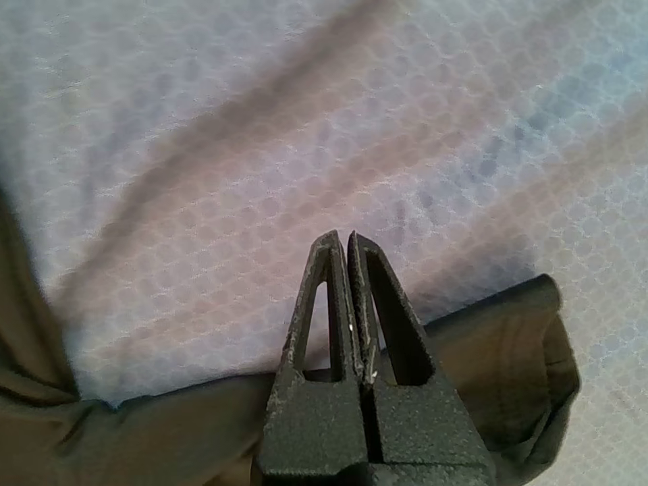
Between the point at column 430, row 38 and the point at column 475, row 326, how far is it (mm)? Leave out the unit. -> 97
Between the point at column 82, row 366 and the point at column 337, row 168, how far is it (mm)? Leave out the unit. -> 117
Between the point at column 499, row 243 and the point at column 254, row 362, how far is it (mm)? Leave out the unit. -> 101
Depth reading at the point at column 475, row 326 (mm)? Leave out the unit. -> 157
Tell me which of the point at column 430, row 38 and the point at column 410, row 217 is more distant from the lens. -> point at column 410, row 217
